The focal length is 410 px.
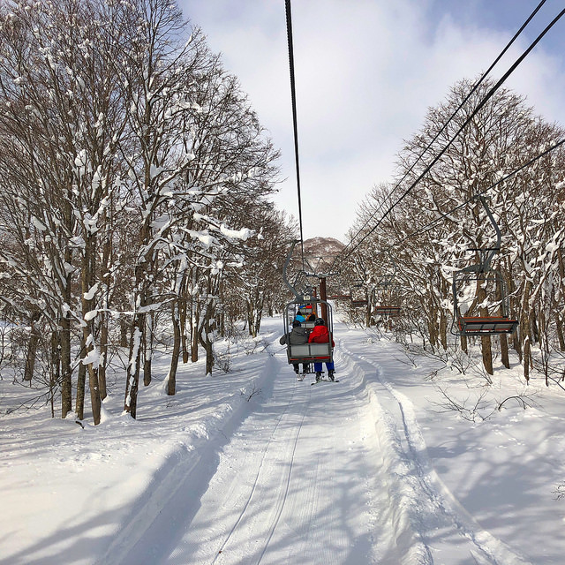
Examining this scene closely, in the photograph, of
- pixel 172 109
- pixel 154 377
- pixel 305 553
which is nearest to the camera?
pixel 305 553

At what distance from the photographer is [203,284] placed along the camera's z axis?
20.8 meters

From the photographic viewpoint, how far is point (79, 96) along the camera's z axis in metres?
9.20

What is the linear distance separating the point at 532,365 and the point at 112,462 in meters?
14.0

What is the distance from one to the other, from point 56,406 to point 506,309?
13.5m

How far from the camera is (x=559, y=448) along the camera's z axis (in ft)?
23.4

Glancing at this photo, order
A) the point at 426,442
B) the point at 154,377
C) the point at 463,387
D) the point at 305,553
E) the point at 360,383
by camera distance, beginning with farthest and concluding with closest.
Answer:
the point at 154,377 > the point at 360,383 > the point at 463,387 > the point at 426,442 > the point at 305,553

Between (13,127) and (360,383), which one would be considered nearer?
(13,127)

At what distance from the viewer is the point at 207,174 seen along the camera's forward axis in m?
14.4

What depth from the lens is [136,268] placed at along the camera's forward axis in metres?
9.93

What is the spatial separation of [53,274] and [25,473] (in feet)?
17.3

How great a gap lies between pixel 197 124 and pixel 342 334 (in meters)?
30.3

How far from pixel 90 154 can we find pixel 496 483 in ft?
33.3

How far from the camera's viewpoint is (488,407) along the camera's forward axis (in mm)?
9875

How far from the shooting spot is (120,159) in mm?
10344

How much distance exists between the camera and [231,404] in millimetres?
11508

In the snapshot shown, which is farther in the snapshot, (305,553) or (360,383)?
(360,383)

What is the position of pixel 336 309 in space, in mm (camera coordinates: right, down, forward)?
(8040, 3987, 60656)

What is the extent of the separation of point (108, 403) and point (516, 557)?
12.5 meters

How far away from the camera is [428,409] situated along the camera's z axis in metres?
10.2

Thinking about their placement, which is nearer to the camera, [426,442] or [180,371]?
[426,442]

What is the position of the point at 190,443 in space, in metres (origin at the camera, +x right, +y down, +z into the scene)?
(-1.77, 3.09, 7.86)

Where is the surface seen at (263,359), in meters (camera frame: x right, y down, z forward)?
(-1.04, 4.25, 22.53)
